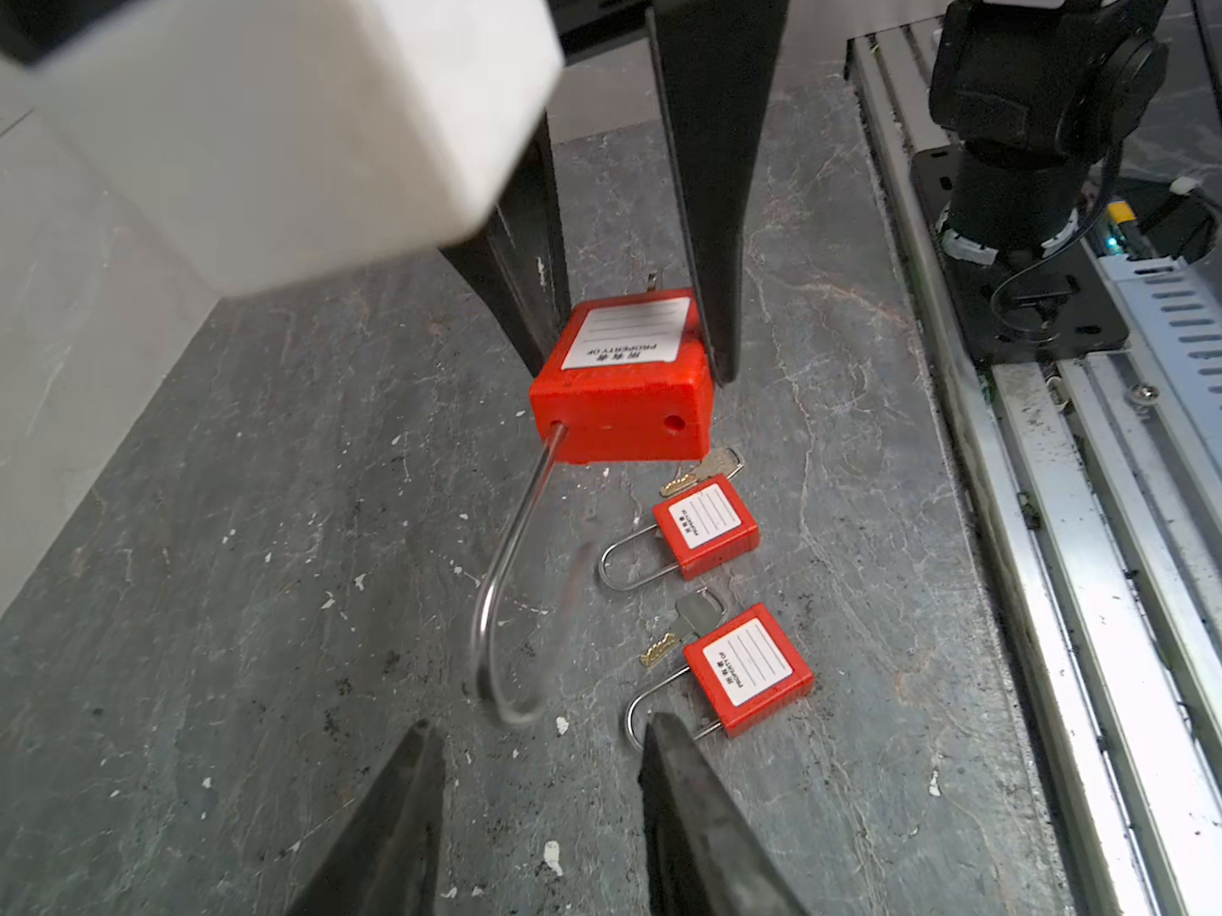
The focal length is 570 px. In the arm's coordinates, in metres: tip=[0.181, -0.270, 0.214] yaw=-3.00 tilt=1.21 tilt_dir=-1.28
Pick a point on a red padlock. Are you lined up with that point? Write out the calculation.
Red padlock: at (704, 521)
Where the gripper would land if lowered straight down: (707, 882)
Error right in the image ≈ 0.031 m
Error up in the image ≈ 0.146 m
Image right, in the arm's axes = (cos(yaw), sin(yaw)) = (cos(-3.00), sin(-3.00)) = (-0.990, -0.141)
Image up, in the arm's axes = (-sin(yaw), cos(yaw)) = (0.141, -0.990)
Move = error right × image right + error up × image up = 0.031 × (-0.990, -0.141) + 0.146 × (0.141, -0.990) = (-0.010, -0.149) m
Target = tip + move = (0.181, -0.270) + (-0.010, -0.149) = (0.171, -0.419) m
Length of the move = √((-0.010)² + (-0.149)²) = 0.149 m
Lined up (within 0.02 m)? 0.149 ≥ 0.02, so no
